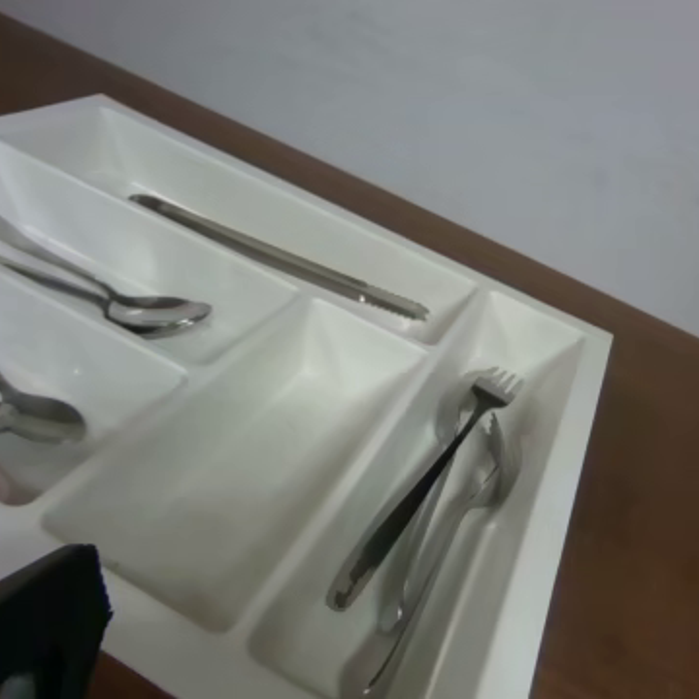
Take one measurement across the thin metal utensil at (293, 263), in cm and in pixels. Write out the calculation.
Real size ≈ 24.3 cm
Edges: (130, 198), (425, 317)
Size in pixels = sqrt((425 - 130)^2 + (317 - 198)^2) = 318 px
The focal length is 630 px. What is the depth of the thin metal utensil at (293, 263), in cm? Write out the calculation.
Depth = focal length * real size / size in pixels = 630 * 24.3 / 318 = 48.1 cm
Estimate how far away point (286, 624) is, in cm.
25.0
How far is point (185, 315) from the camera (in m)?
0.36
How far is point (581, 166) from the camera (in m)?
0.57
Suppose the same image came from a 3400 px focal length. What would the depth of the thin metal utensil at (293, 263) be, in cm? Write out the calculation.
Depth = focal length * real size / size in pixels = 3400 * 24.3 / 318 = 259.8 cm
